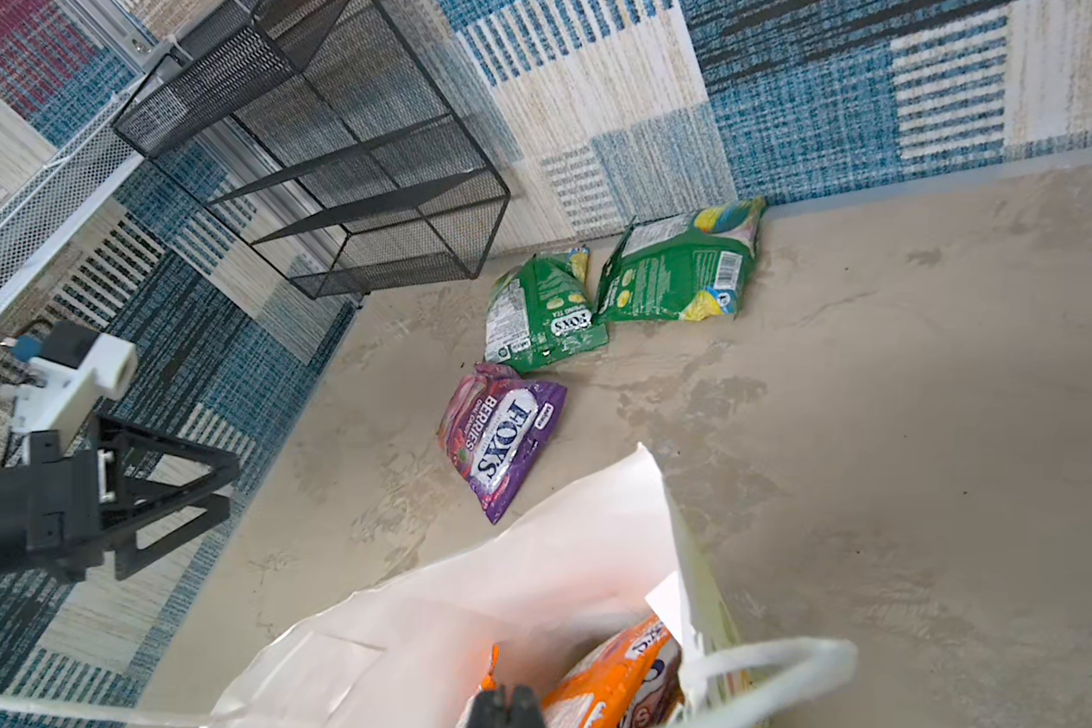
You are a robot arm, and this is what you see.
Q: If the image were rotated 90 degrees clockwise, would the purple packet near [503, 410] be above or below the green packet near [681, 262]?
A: Above
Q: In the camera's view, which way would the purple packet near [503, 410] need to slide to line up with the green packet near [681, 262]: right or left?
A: Right
